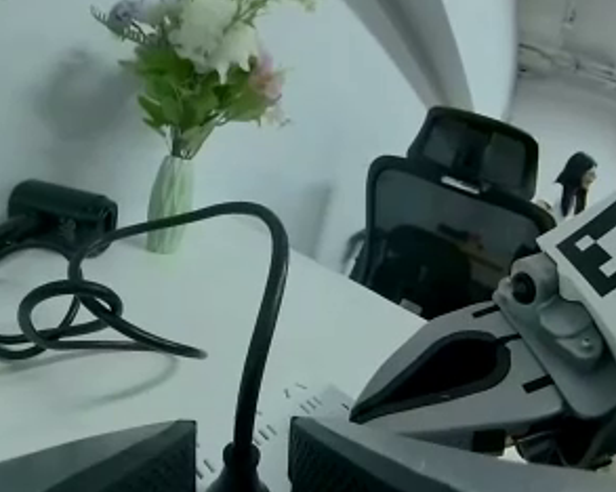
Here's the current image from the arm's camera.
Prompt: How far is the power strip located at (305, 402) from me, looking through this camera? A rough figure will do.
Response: It's 19 cm away.

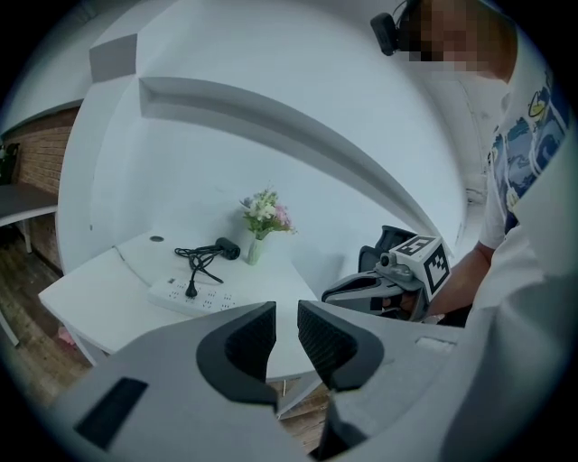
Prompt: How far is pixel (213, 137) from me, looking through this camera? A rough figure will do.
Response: It's 55 cm away.

